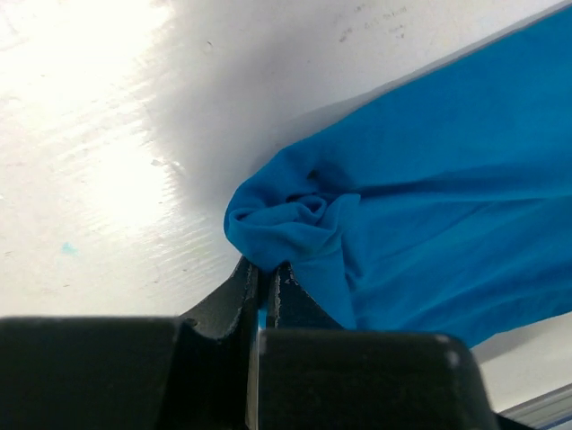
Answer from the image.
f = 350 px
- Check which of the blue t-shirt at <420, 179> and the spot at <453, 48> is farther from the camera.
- The blue t-shirt at <420, 179>.
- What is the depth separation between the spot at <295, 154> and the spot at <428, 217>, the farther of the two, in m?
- About 0.029 metres.
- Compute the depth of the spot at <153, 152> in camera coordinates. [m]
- About 0.140 metres.
